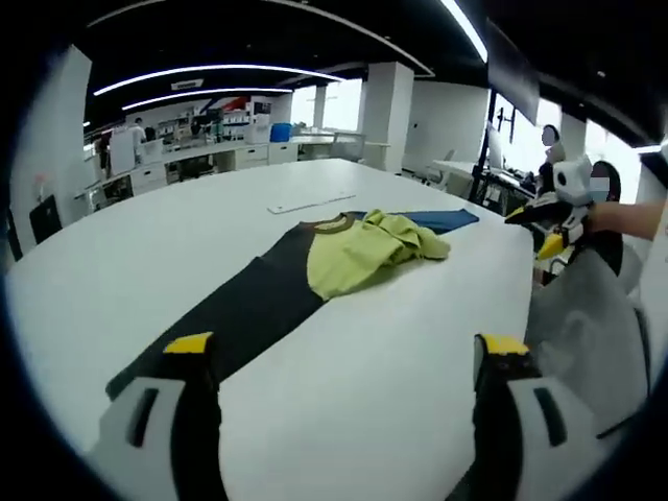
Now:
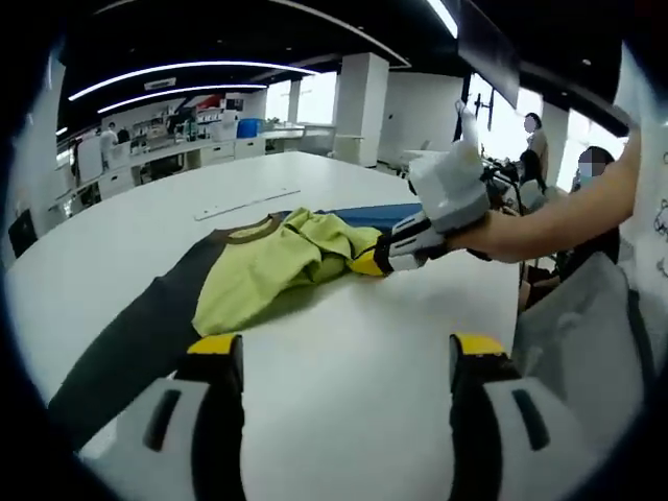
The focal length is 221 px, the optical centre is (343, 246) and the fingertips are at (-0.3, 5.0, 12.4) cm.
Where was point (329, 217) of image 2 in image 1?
[399, 217]
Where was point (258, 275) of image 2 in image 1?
[357, 255]
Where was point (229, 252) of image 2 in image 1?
[319, 239]
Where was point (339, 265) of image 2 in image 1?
[409, 252]
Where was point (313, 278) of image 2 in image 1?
[395, 259]
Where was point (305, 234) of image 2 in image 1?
[385, 228]
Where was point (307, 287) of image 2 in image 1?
[389, 266]
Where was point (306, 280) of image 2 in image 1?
[390, 261]
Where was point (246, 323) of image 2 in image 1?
[355, 287]
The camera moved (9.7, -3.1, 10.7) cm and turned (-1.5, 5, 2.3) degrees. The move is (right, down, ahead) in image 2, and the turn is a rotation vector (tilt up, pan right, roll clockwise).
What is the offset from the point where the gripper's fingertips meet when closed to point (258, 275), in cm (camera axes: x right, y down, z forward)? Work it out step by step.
In image 1: (357, 255)
Lens distortion: small
With the camera's turn undone = (357, 255) rotated by (1.5, -5, -2.3) degrees = (338, 249)
Parallax in x = 338 − 258 = 80 px
Pixels from centre = 338 − 343 = -5 px
Depth = (focal length × move right − pixels from centre × move ahead) ÷ parallax = (221 × 9.7 − (-5) × 10.7) ÷ 80 = (2143.7 − (-53.5)) ÷ 80 = 2197.2 ÷ 80 = 27.5 cm
Right of the camera ≈ -11.3 cm
Down from the camera ≈ 3.8 cm
Offset = (right, down, depth) − fingertips = (-11.3, 3.8, 27.5) − (-0.3, 5.0, 12.4) = (-11.0, -1.2, 15.1) cm
Would closing now pinch that exact spot? no
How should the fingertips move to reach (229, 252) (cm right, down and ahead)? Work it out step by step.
In image 1: (319, 239)
Lens distortion: too large to triangulate
Depth ≈ 31.4 cm
Right of the camera ≈ -18.0 cm
Down from the camera ≈ 1.0 cm
Offset = (right, down, depth) − fingertips = (-18.0, 1.0, 31.4) − (-0.3, 5.0, 12.4) = (-17.7, -4.0, 19.0) cm
Would closing now pinch that exact spot? no
